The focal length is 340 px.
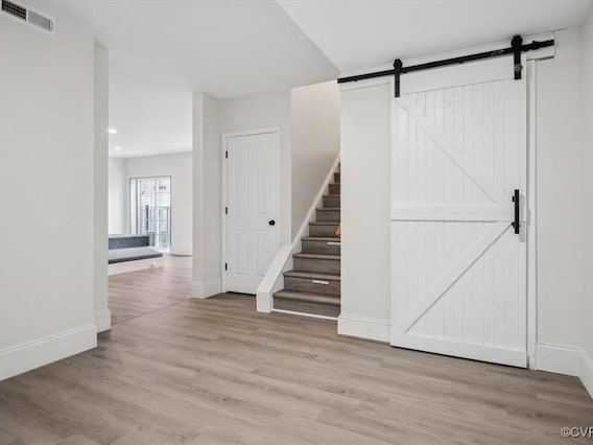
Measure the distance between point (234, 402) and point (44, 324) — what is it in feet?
5.26

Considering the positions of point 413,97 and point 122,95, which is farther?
point 122,95

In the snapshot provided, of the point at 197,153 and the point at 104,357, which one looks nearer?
the point at 104,357

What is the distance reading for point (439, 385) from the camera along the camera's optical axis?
7.32ft

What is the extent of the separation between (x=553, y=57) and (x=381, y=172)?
1.41 m

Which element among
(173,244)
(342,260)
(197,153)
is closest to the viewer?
(342,260)

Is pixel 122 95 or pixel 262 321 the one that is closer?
pixel 262 321

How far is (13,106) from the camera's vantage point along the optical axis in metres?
2.31

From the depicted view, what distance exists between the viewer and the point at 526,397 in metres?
2.09

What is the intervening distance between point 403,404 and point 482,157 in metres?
1.84

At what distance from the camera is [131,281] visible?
574 centimetres

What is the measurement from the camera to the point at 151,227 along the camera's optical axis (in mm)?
10142

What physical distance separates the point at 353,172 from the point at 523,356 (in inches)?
75.3

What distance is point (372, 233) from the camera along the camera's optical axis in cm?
308

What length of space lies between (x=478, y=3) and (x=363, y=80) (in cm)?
108

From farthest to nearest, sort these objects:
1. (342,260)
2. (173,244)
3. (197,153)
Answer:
1. (173,244)
2. (197,153)
3. (342,260)

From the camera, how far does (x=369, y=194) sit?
3.09 m

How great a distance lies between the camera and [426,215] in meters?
2.80

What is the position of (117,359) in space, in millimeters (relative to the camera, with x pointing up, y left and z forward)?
(-1040, 1358, 2585)

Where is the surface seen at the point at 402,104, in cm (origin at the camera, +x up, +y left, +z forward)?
(98, -88, 288)

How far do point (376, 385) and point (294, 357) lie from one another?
2.24 ft

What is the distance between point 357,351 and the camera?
2788 mm

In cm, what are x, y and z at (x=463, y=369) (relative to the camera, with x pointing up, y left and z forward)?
(-106, -120, 249)
